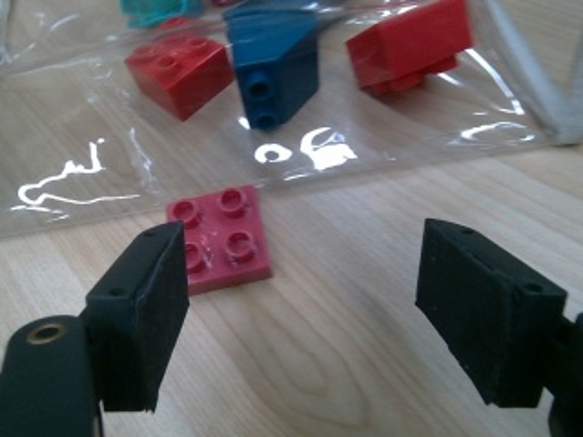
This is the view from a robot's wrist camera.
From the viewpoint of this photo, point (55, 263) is 5 in away.
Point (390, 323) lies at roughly 5 in from the camera.
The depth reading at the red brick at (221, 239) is 5 in.
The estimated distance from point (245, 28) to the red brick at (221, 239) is 3 in.
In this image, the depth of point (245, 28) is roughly 6 in.
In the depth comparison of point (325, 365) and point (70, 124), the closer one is point (325, 365).
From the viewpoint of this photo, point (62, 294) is 5 in away.
